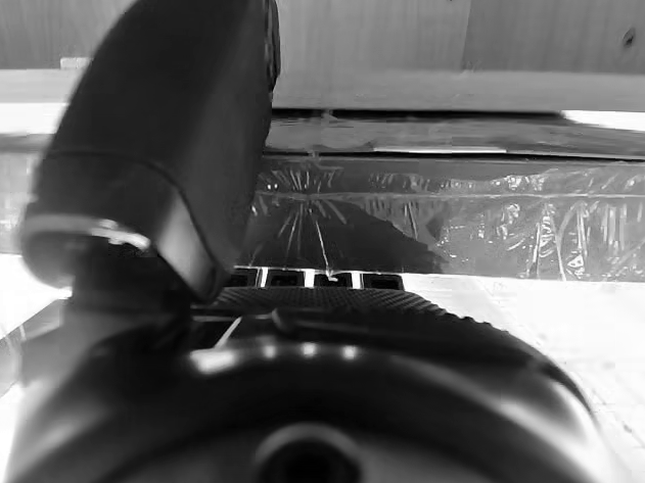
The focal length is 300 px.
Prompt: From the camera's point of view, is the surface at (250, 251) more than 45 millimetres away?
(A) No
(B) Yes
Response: B

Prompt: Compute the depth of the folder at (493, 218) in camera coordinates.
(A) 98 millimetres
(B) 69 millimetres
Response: A

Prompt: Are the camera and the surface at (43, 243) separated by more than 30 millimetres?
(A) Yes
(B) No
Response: A

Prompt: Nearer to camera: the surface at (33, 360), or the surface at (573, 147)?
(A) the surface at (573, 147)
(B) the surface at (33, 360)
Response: B

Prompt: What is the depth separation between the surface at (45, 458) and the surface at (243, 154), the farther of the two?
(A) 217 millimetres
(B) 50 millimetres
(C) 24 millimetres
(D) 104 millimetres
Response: C

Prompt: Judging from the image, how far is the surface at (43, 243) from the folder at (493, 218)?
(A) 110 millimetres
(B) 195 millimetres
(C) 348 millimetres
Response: A

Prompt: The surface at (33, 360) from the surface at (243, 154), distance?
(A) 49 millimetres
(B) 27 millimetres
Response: A

